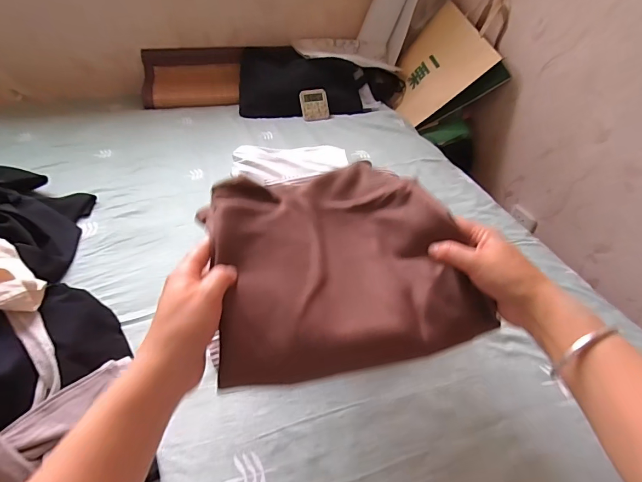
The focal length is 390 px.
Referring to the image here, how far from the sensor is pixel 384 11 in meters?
1.245

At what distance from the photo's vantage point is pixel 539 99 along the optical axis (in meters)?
0.980

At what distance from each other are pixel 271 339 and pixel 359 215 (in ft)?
0.603

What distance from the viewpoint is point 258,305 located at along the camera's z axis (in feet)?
1.129

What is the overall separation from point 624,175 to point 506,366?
586 mm

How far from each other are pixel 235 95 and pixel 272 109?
137mm

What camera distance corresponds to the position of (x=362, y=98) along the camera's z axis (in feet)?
3.748

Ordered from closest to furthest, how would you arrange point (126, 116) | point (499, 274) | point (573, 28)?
point (499, 274) → point (573, 28) → point (126, 116)

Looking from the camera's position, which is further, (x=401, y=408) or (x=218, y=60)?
(x=218, y=60)

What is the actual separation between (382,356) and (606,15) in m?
0.891

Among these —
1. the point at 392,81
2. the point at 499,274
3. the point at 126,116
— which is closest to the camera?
the point at 499,274

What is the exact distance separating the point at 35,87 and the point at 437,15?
125.6cm

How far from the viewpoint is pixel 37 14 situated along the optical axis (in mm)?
1153

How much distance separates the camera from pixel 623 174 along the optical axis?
818mm

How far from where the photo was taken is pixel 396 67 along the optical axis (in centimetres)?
124.4

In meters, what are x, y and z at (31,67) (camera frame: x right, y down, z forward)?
(-0.872, -0.524, 1.185)

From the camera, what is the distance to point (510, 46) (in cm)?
102.9

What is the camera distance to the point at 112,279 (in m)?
0.588

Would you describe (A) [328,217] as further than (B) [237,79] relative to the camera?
No

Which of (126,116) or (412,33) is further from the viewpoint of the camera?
(412,33)

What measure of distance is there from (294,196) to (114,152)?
66.9 centimetres

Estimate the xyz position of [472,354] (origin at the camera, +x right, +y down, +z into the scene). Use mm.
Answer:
(198, 149, 515)

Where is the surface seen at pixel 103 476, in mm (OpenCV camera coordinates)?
(-126, 136, 227)
